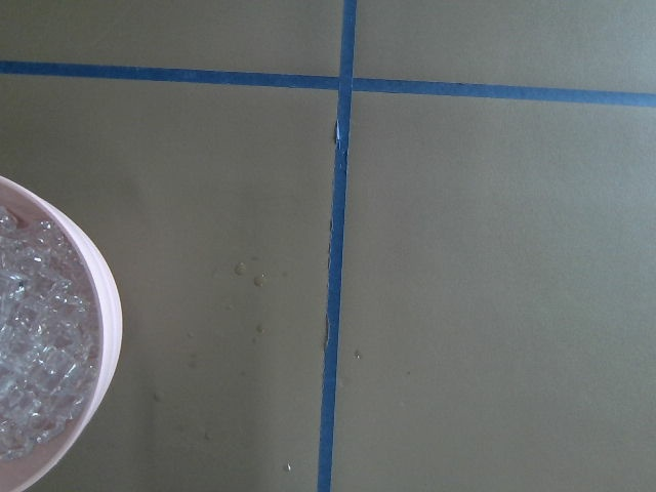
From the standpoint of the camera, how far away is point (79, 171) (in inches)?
14.35

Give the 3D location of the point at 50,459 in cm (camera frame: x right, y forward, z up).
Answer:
(-16.5, 28.0, -12.8)

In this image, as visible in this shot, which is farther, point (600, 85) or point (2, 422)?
point (600, 85)

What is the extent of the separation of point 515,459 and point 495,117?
0.264m

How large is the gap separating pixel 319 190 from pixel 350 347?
0.405ft

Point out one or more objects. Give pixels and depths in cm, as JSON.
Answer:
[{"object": "bowl", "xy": [107, 309], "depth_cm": 28.5}]

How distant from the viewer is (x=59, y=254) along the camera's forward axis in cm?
32.4

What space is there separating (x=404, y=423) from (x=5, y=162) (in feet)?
1.202

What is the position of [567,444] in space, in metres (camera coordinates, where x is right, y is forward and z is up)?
(0.182, 0.362, -0.153)

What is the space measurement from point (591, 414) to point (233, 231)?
1.016ft

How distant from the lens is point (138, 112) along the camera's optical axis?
1.201 feet

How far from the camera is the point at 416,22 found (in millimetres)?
369

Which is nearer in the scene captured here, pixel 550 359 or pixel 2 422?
pixel 2 422

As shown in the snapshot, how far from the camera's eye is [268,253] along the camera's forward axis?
36.4 centimetres

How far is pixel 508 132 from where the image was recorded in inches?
14.47

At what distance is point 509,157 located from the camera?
0.367 meters

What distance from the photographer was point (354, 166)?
0.366 metres
